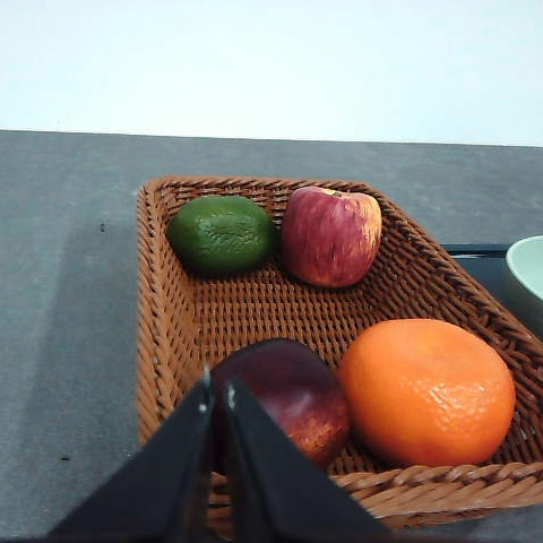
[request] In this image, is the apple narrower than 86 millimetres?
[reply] yes
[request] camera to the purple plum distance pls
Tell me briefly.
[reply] Estimated at 208 millimetres.
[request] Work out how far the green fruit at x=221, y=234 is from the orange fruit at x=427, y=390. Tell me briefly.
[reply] About 179 millimetres.
